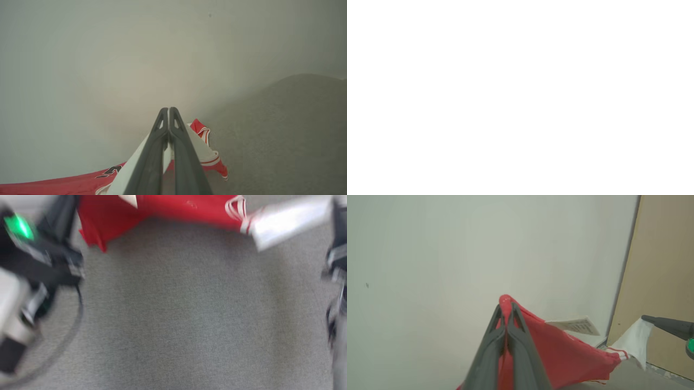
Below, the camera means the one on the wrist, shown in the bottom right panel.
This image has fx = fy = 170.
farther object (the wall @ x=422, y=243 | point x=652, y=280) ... point x=652, y=280
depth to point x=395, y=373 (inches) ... 13.0
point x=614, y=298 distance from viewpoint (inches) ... 47.7
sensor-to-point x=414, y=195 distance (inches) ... 12.7
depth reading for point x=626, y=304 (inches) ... 44.7
